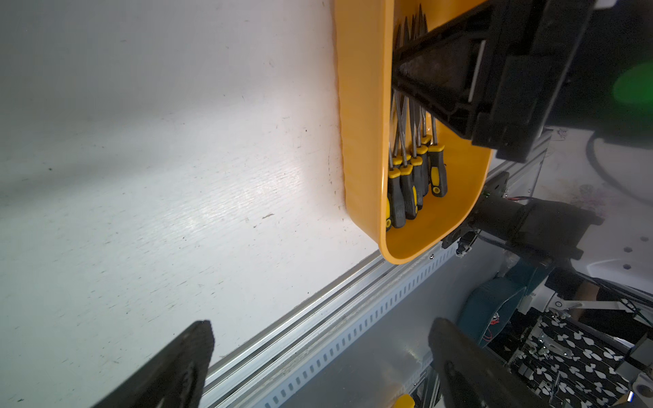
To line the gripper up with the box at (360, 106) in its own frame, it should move 2.7 centimetres right and 7.1 centimetres up.
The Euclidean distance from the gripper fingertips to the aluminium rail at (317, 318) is 20.7 centimetres.
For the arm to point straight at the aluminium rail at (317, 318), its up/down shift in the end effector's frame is 16.2 centimetres down.
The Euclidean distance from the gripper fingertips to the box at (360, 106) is 13.6 centimetres.
